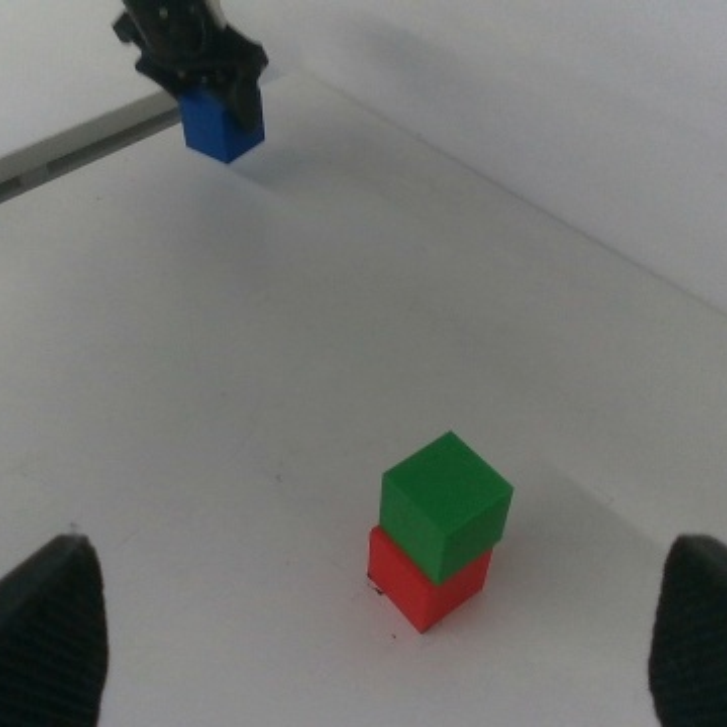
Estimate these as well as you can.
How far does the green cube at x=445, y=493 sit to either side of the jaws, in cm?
5.0cm to the right.
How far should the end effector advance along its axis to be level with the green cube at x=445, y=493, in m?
0.316m.
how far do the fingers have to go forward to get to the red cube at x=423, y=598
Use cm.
33.2cm.
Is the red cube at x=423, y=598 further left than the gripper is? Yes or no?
No.
